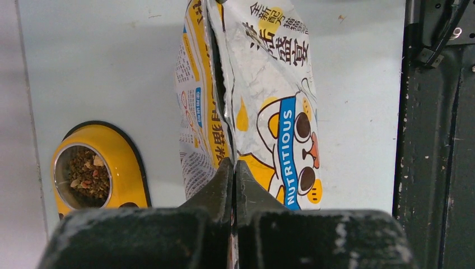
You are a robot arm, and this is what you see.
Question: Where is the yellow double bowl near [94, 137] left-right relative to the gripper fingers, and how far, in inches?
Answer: 10.5in left

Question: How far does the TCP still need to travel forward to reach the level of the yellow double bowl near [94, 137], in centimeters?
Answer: About 20.1cm

